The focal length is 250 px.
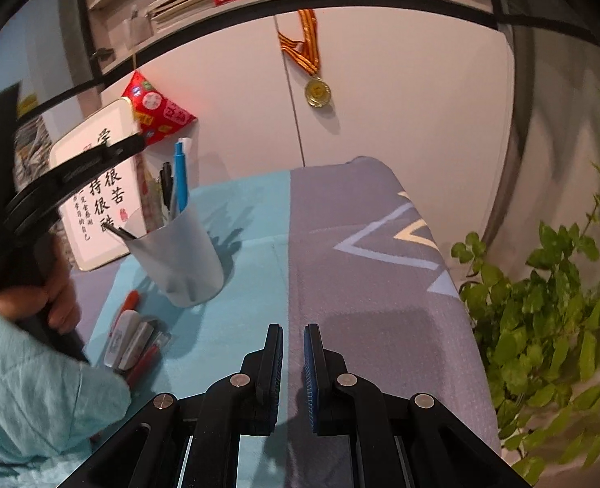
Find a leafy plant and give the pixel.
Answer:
(542, 334)

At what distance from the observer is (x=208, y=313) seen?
222 millimetres

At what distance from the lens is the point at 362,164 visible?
0.410 metres

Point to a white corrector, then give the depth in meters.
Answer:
(123,334), 0.192 meters

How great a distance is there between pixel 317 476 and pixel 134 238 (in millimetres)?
222

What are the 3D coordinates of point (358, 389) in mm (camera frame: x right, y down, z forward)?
(19, 46, 69)

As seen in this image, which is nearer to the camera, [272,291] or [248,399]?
[248,399]

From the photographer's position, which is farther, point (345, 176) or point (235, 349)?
point (345, 176)

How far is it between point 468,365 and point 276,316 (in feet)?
0.546

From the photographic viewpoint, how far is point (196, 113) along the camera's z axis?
0.507 metres

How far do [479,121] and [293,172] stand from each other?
1.537 ft

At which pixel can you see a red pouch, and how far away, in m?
(156, 106), 0.422 m

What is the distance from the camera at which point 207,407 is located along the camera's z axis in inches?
2.29

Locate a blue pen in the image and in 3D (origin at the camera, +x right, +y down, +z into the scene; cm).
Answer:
(181, 179), at (-10.2, -5.7, 19.5)

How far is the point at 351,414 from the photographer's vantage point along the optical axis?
0.204ft

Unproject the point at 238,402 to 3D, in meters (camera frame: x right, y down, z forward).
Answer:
(-0.019, 0.048, 0.064)

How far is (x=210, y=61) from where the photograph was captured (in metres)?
0.420

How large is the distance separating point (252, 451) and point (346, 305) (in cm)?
13.9

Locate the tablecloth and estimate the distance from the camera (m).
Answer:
(358, 253), 0.250 m

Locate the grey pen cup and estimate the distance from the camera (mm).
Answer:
(183,253), 196 mm

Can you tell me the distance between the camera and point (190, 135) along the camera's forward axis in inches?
21.50

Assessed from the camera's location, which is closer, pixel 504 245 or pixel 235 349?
pixel 235 349

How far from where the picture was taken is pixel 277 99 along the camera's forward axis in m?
0.485
